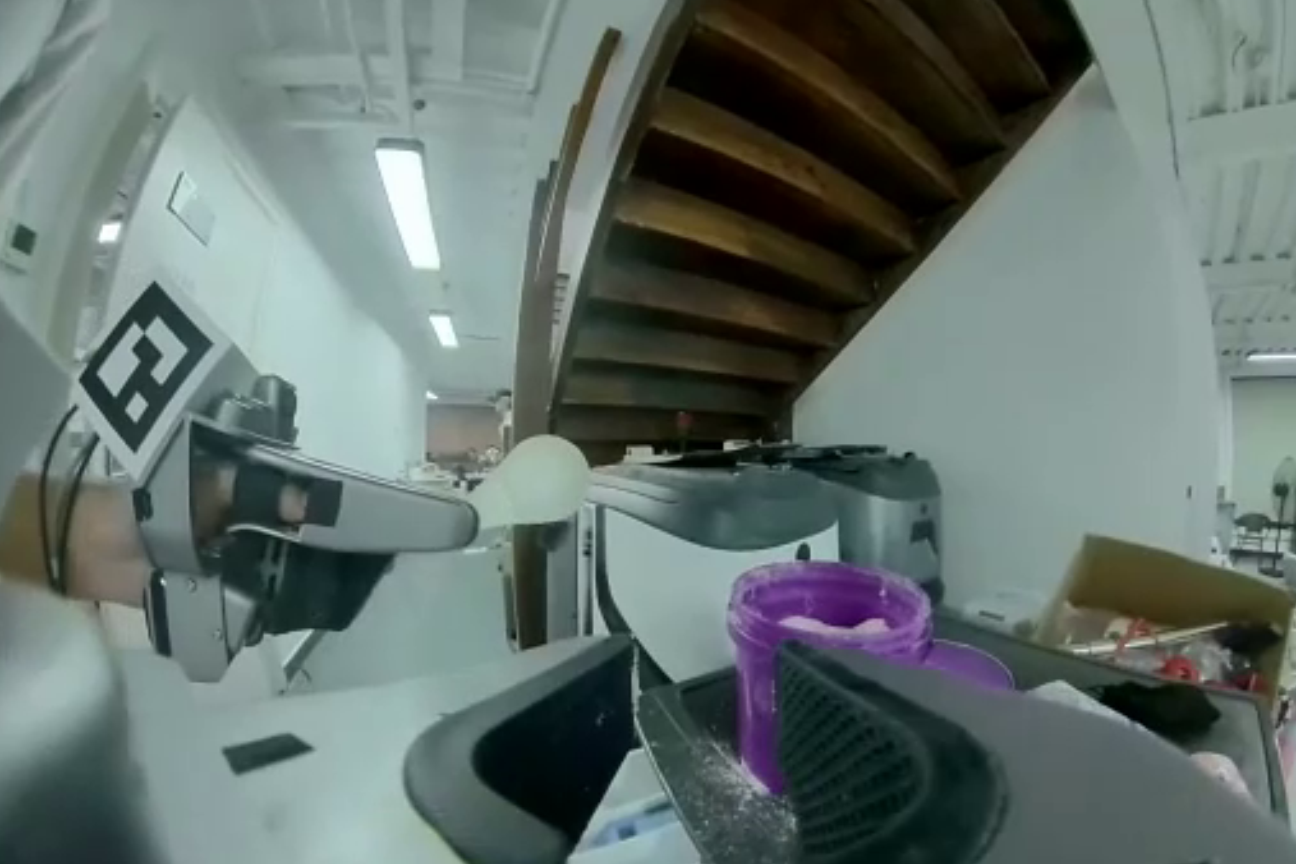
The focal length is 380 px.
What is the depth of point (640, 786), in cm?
32.9
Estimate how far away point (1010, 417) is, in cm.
115.4
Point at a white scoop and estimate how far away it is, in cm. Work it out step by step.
Pixel: (543, 476)
Edge pixels: (496, 528), (576, 448)
Apparent size = √((576 - 496)² + (528 - 448)²) = 113 px
Actual size ≈ 6.1 cm
Depth = focal length × actual size / apparent size = 380 × 6.1 / 113 = 20.5 cm
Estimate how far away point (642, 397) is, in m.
1.767
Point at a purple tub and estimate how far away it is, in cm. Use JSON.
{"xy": [834, 594], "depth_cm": 37.9}
